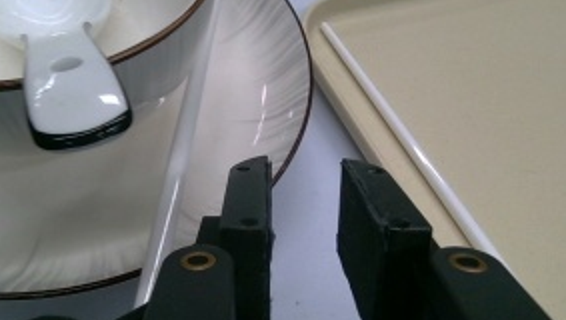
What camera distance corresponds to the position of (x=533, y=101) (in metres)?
0.232

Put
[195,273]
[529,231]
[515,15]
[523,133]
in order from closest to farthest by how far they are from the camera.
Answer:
[195,273]
[529,231]
[523,133]
[515,15]

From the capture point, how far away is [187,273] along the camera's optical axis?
0.068 meters

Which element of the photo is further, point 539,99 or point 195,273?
point 539,99

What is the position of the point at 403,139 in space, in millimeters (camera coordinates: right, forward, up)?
(53, 195, 9)

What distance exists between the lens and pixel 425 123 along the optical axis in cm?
20.7

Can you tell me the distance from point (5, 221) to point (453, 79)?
0.683 ft

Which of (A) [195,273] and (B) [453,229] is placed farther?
(B) [453,229]

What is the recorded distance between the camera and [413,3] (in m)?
0.249

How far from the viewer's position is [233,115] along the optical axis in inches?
7.03

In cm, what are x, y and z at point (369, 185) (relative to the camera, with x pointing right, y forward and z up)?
(1.8, 9.1, -0.5)

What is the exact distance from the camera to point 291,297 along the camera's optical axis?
0.153m

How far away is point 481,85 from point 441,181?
73mm

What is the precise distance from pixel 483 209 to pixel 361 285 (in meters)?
0.125

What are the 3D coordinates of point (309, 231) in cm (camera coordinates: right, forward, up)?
(1.0, 16.8, -2.8)

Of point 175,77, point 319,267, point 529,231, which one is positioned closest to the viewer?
point 175,77

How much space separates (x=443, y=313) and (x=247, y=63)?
14.6cm

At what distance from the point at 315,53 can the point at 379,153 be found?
62mm

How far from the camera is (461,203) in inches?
7.31

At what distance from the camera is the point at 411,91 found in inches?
8.51

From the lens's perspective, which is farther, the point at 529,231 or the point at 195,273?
the point at 529,231

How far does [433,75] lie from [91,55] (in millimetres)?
181

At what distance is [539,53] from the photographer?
0.254m
